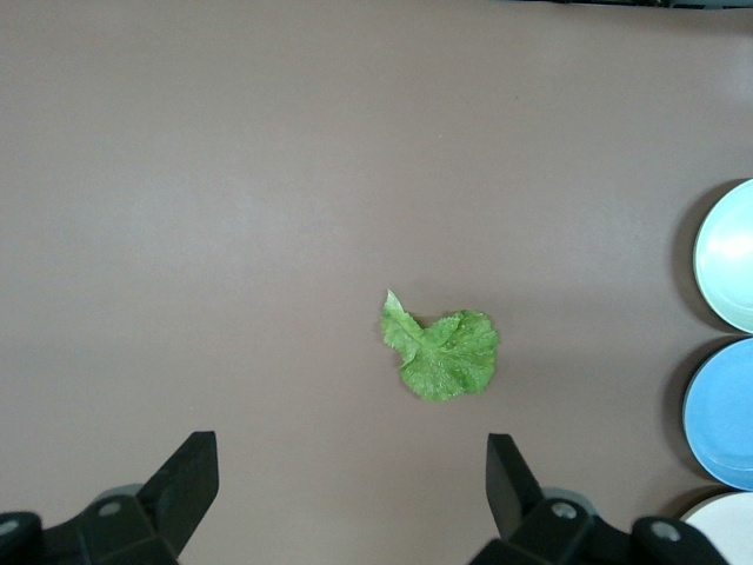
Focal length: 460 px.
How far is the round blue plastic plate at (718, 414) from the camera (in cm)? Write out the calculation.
Real span ~ 16.1 cm
Opposite edges: (718, 352), (718, 479)
Span in pixels = 479 - 352 = 127 px
Distance = focal length * real span / span in pixels = 460 * 16.1 / 127 = 58.3 cm
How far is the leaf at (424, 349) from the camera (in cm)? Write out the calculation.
Real span ~ 14.2 cm
Opposite edges: (385, 340), (494, 365)
Span in pixels = sqrt((494 - 385)**2 + (365 - 340)**2) = 112 px
Distance = focal length * real span / span in pixels = 460 * 14.2 / 112 = 58.3 cm
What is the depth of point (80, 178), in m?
0.571
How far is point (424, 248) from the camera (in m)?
0.577
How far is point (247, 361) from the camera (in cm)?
58.6
